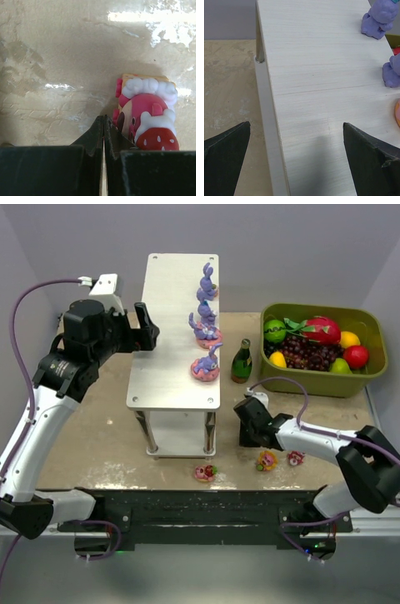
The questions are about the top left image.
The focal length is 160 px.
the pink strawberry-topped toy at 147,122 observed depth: 9.9 centimetres
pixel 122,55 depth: 13.0 centimetres
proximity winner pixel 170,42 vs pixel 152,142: pixel 152,142
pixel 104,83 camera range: 14.0 centimetres
